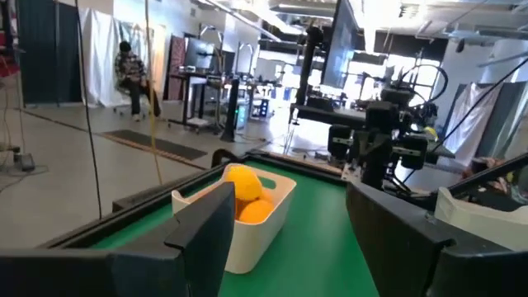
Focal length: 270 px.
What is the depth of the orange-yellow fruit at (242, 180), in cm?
44.5
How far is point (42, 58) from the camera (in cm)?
396.8
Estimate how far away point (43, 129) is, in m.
3.334
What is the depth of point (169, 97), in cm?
539.6
